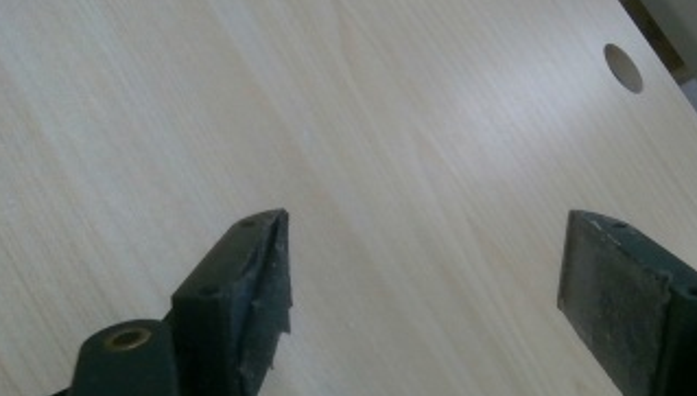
The distance between the lens and the spot at pixel column 81, row 311 is 14.6 centimeters.
The distance between the camera and the spot at pixel column 656, row 355 comes out to 6.8 centimeters.
distance from the spot at pixel column 656, row 355 to the spot at pixel column 105, row 208 is roughly 15.8 centimeters
The spot at pixel column 383, row 9 sits deeper in the scene than the spot at pixel column 105, row 208, by 10.8 centimeters.
The spot at pixel column 105, row 99 has a depth from the camera of 17.5 centimeters.
The spot at pixel column 276, row 33 is more remote from the camera than the spot at pixel column 151, row 344 by 15.8 centimeters.
The distance of the spot at pixel column 81, row 311 from the spot at pixel column 276, row 33 is about 14.2 centimeters.
